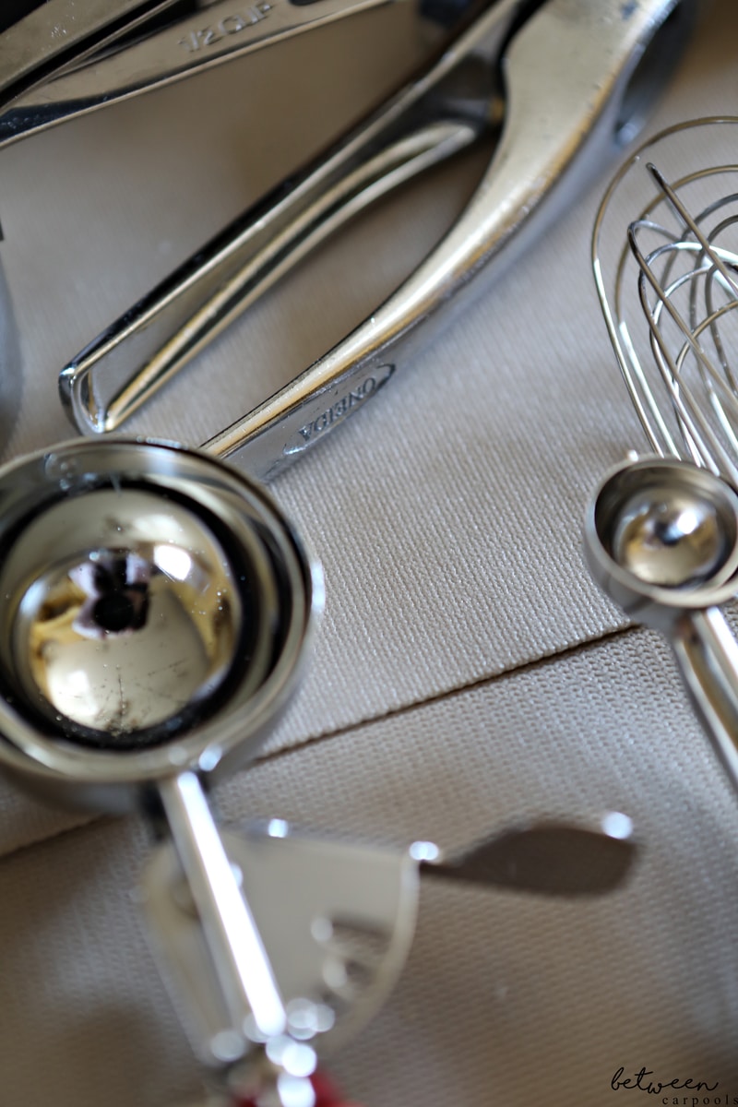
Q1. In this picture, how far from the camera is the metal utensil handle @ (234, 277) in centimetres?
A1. 31.7 centimetres

